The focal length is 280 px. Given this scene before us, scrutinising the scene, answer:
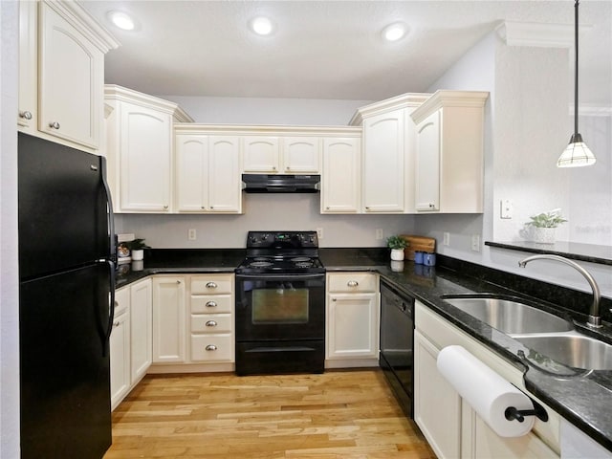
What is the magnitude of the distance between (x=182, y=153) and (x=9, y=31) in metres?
1.66

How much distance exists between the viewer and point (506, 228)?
6.08 ft

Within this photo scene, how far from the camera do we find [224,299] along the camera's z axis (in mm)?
2342

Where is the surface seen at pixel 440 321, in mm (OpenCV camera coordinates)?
(659, 453, 1367)

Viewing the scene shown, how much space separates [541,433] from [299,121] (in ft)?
9.40

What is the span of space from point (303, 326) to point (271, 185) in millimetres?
1272

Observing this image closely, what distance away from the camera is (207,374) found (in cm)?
239

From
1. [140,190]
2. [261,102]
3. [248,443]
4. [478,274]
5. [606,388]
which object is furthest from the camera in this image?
[261,102]

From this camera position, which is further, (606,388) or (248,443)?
(248,443)

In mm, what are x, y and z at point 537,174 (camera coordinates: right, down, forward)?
(1543, -366, 1855)

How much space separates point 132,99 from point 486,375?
292cm

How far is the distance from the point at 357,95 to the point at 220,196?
1.73 metres

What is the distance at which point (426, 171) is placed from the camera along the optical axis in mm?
2191

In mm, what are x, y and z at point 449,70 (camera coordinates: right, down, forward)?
(1221, -1351, 2365)

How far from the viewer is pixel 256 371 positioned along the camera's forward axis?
2336 mm

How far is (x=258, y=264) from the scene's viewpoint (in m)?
2.49

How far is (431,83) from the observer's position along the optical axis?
2639 mm

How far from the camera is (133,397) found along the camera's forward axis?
208cm

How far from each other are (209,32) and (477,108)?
1.92m

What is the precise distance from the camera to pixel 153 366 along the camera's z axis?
7.73 feet

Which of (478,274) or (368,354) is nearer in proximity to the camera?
(478,274)

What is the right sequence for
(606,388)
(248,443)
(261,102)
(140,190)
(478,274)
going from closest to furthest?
(606,388), (248,443), (478,274), (140,190), (261,102)

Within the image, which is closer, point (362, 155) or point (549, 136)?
point (549, 136)
